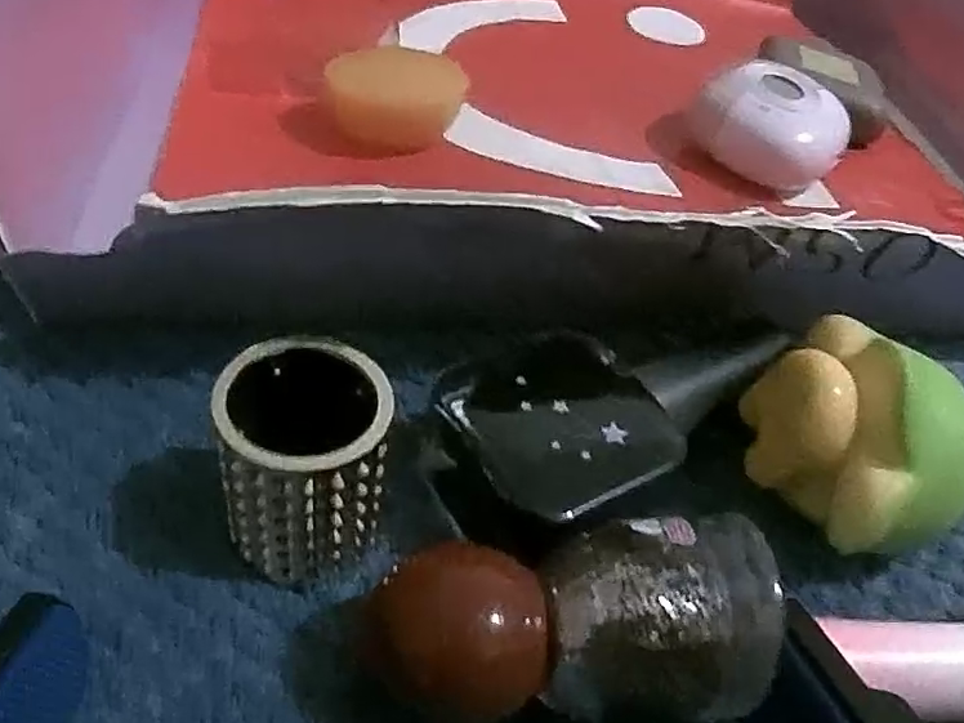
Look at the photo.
Can you tell me whether the red ball cap at (459,652) or the lilac round case at (772,115) is smaller in real life?
The red ball cap

Is the orange cup at (396,98) narrower than 70 mm or not?
Yes

Left or right: which way does the red ball cap at (459,652) travel to reach the glittery bottle in this shot?
Right

Along the camera's depth axis, is the studded cup at (302,478) farther or closer than the lilac-walled tray at (65,70)?
Closer

If the robot picked up the green-yellow toy, which way would it have to carry it in the image to reach the lilac round case at (772,115), down or up?
Up

Across the image, toward the lilac-walled tray at (65,70), which way does the red ball cap at (459,652) need to go? Left or right?
Left

